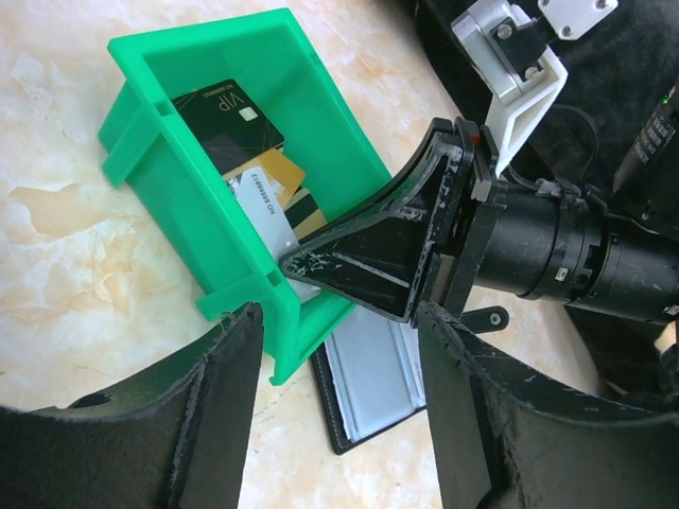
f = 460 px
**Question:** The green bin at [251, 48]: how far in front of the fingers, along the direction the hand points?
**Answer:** 186 millimeters.

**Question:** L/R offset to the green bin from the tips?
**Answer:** Left: 52 millimeters.

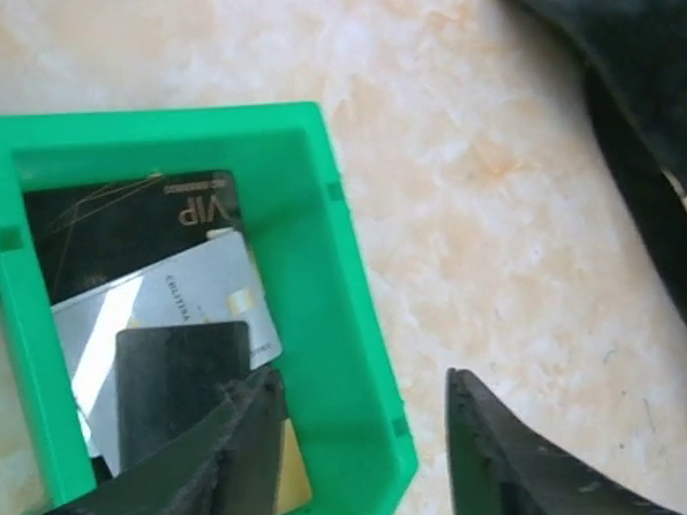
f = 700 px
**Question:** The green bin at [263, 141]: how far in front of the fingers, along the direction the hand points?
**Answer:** 124 millimeters.

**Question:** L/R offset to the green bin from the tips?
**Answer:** Left: 36 millimeters.

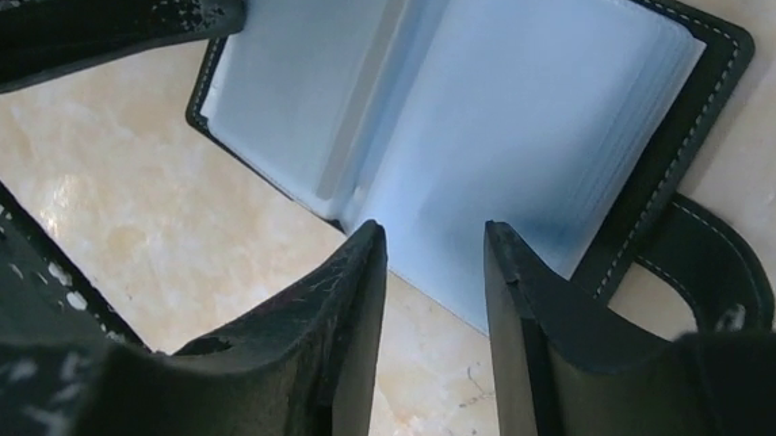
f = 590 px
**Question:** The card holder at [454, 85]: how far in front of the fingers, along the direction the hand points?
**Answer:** 37 millimeters.

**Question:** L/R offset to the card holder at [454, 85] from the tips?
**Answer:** Right: 4 millimeters.

